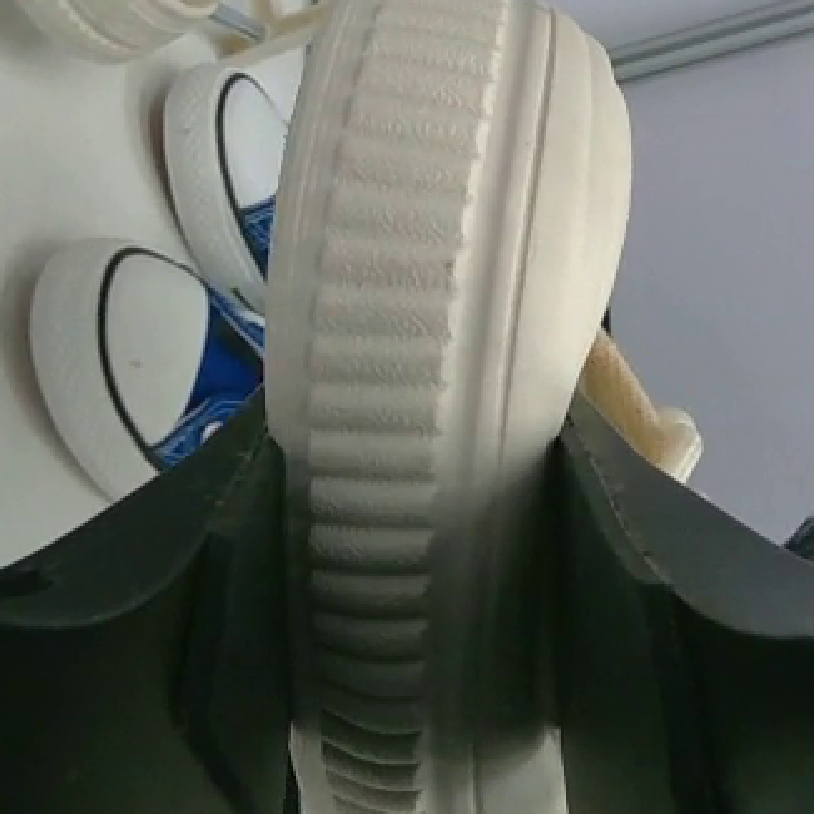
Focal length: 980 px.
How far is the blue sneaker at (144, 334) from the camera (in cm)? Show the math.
True span ≈ 7.3 cm
Opposite edges: (53, 420), (201, 282)
Span in pixels = sqrt((201 - 53)^2 + (420 - 282)^2) = 202 px
Distance = focal length * true span / span in pixels = 980 * 7.3 / 202 = 35.4 cm
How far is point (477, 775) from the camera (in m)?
0.12
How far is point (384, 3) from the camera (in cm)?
11.9
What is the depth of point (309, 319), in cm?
11.1
